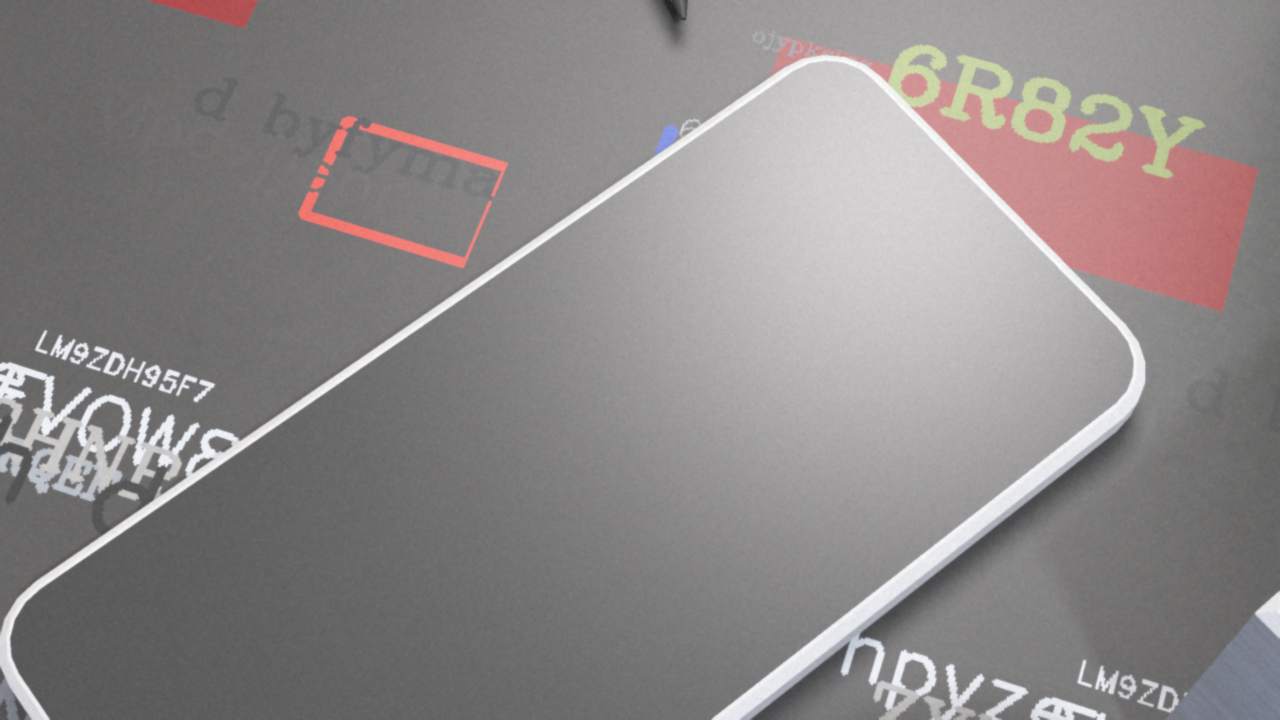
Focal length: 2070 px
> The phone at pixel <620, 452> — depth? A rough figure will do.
around 30 centimeters
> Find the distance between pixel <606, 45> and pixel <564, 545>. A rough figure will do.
around 9 centimeters
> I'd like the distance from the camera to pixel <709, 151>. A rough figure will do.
around 32 centimeters
